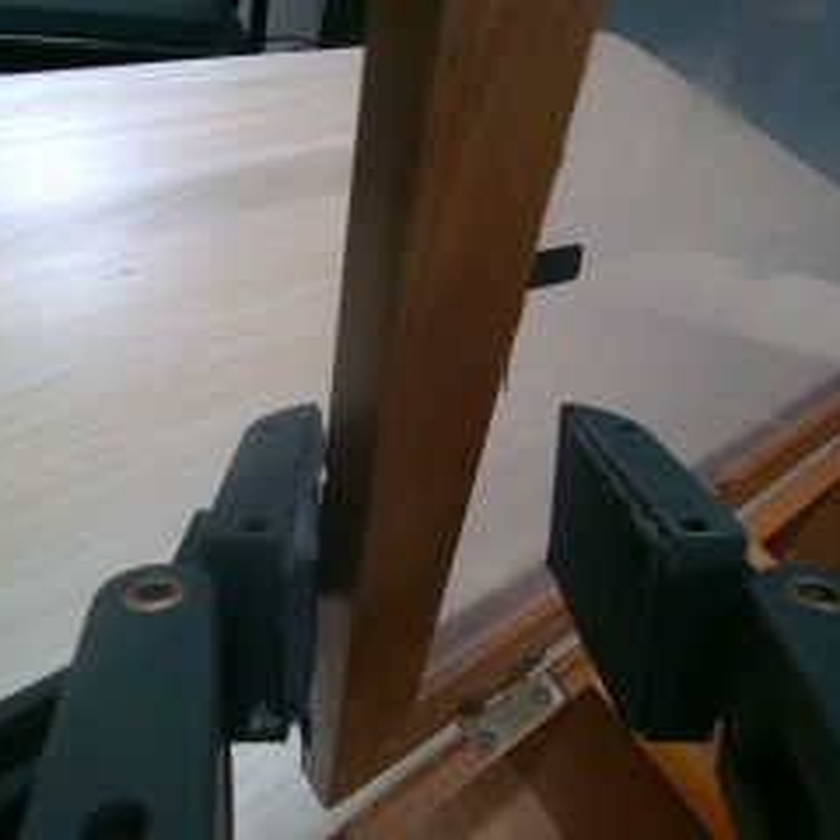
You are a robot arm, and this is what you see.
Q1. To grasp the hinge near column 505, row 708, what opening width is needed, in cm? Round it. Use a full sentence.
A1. From the image, the width of the hinge near column 505, row 708 is estimated at 1 cm.

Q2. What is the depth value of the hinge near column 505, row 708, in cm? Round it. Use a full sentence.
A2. Looking through the camera, the hinge near column 505, row 708 is about 15 cm away.

